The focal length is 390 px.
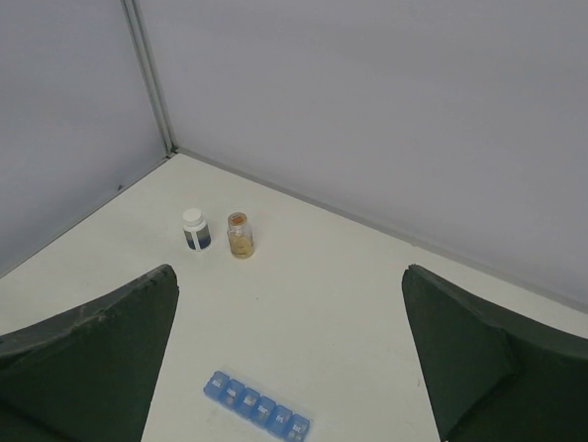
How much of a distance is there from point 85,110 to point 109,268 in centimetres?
37.9

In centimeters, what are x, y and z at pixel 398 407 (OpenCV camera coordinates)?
(16.1, 28.9, 58.8)

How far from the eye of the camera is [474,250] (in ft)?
2.568

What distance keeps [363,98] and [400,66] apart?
0.092m

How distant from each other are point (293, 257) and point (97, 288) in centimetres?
39.8

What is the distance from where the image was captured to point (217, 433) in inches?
22.33

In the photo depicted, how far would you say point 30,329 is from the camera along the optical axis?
3.37 inches

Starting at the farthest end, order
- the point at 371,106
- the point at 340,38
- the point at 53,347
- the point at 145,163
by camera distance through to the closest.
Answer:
1. the point at 145,163
2. the point at 371,106
3. the point at 340,38
4. the point at 53,347

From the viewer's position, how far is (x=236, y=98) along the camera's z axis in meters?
0.888

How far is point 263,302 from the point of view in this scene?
2.401 feet

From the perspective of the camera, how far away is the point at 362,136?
2.507 feet

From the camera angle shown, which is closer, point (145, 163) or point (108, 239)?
point (108, 239)

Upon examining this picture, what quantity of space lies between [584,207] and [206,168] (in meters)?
0.832

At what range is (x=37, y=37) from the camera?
753 mm

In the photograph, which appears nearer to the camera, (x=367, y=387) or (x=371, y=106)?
(x=367, y=387)

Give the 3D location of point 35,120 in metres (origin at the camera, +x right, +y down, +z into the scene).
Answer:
(-0.545, -0.211, 0.806)

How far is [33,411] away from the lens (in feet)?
0.224

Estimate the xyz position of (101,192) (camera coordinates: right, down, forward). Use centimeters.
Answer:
(-50.8, -7.4, 101.2)

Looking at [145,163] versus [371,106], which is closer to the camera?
[371,106]

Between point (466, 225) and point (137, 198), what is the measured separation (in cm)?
76.1

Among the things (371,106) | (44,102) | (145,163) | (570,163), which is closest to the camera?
(570,163)

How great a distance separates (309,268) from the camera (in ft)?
2.590

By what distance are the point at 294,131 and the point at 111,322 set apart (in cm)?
78.9
